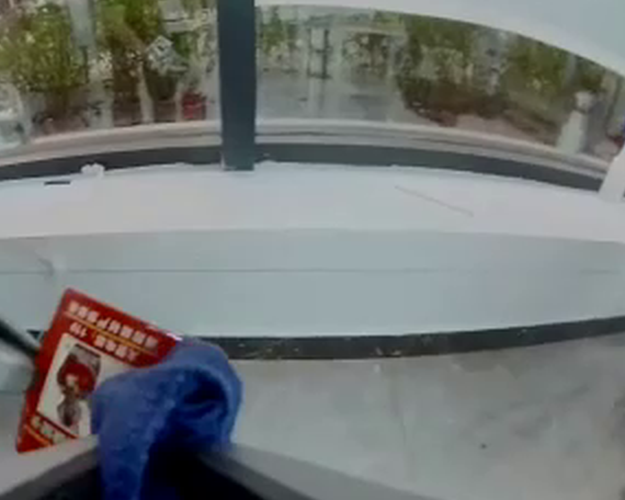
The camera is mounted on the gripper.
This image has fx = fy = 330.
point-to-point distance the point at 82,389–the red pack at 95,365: 17 millimeters
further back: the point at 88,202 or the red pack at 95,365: the point at 88,202
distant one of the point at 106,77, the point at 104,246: the point at 106,77
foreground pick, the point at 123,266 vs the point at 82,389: the point at 82,389
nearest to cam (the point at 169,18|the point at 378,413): the point at 169,18
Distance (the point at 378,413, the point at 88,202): 821 millimeters
